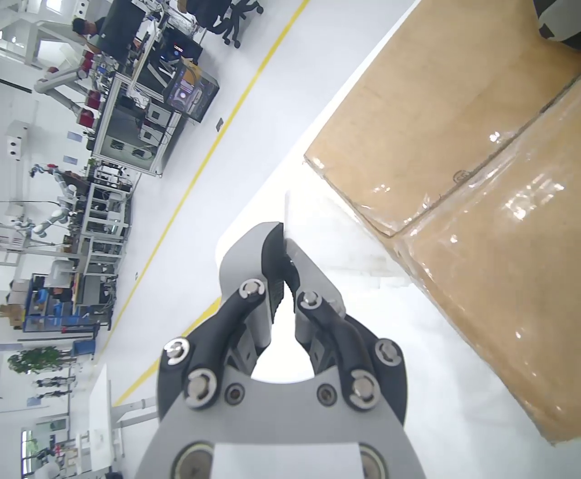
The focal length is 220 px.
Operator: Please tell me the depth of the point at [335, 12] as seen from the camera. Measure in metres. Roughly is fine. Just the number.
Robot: 1.3
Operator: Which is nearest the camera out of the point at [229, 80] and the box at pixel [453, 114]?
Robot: box at pixel [453, 114]
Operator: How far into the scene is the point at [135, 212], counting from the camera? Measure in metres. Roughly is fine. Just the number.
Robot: 4.0
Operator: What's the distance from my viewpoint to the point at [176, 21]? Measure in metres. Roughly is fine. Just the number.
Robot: 2.9
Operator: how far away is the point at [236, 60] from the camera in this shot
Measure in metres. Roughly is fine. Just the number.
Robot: 2.1
